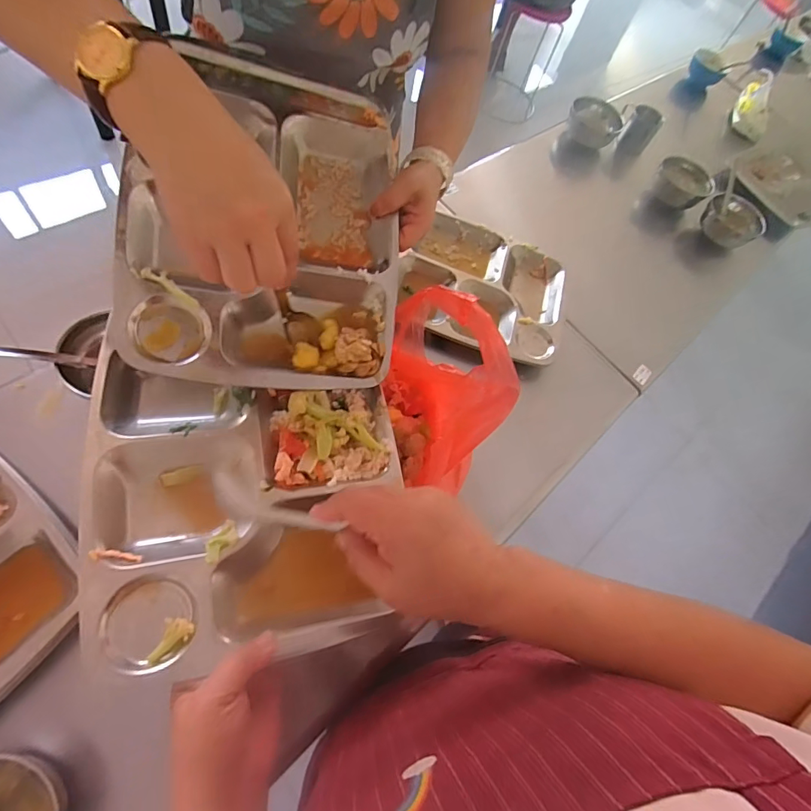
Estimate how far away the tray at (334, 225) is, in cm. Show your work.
Edge pixels: (252, 62), (252, 388)
Actual size ≈ 32.0 cm
Apparent size = 388 - 62 = 326 px
Focal length ≈ 460 px
Distance = focal length * actual size / apparent size = 460 * 32.0 / 326 = 45.2 cm
